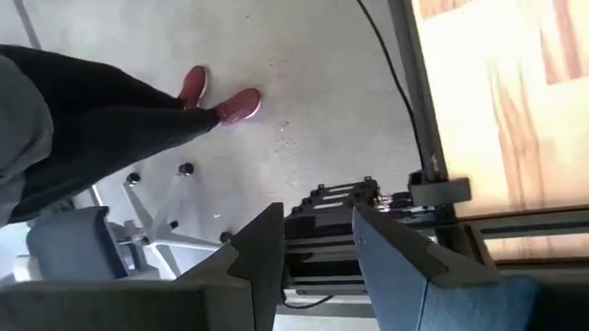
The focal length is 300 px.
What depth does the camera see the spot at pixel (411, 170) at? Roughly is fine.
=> 1.07 m
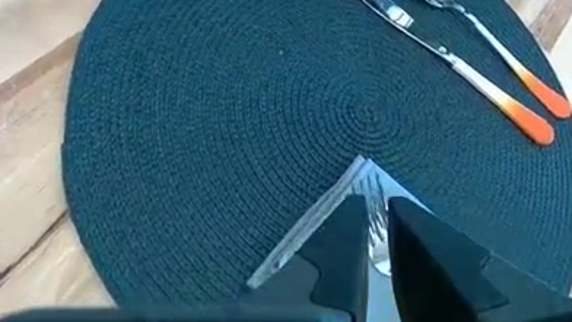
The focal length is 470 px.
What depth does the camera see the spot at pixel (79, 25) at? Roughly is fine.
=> 0.31 m
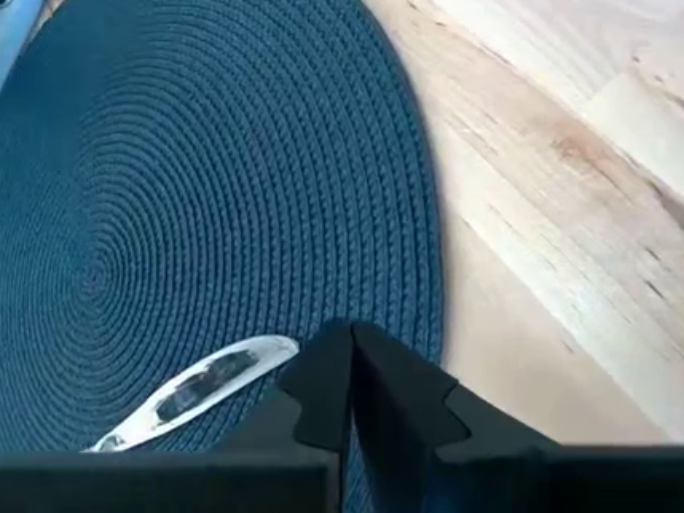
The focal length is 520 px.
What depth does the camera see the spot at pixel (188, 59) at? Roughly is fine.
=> 0.24 m
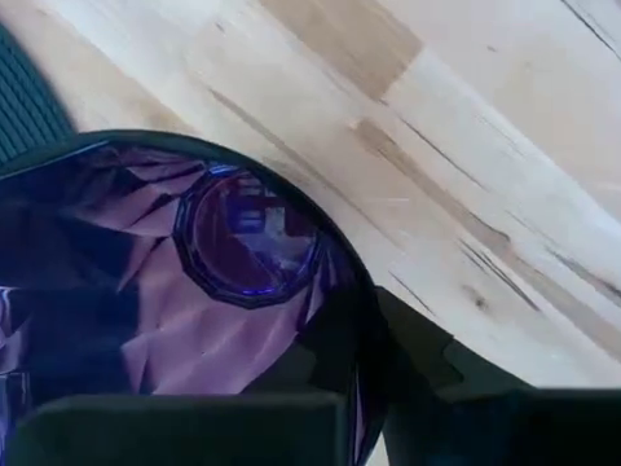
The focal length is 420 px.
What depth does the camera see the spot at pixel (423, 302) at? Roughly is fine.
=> 0.18 m
